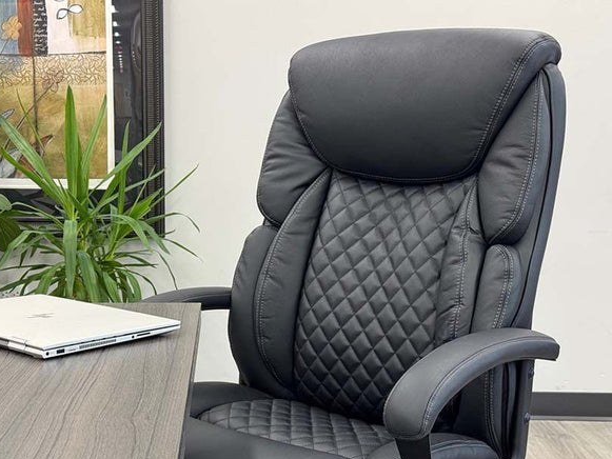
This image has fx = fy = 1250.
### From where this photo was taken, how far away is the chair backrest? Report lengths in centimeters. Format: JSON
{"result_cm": 223}

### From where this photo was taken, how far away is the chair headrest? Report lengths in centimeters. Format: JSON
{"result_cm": 216}

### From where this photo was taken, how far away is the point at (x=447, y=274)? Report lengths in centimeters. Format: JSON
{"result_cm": 213}

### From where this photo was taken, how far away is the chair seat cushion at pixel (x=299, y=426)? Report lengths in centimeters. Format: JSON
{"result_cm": 210}

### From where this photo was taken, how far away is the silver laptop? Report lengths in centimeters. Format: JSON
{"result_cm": 181}

